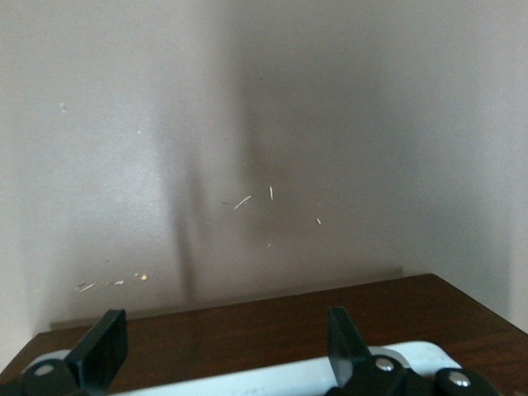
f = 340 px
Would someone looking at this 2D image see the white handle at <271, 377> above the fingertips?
No
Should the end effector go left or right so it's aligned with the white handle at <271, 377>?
Right
